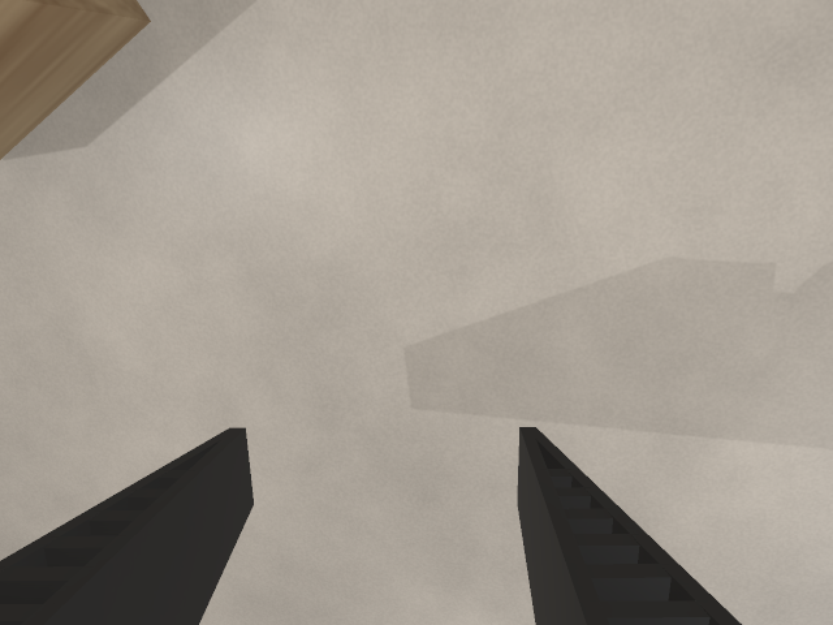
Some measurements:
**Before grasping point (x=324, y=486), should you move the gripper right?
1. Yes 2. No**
2. No

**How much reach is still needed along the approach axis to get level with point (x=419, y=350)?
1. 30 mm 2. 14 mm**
1. 30 mm

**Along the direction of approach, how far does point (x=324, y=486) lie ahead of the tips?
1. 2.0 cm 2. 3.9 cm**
2. 3.9 cm

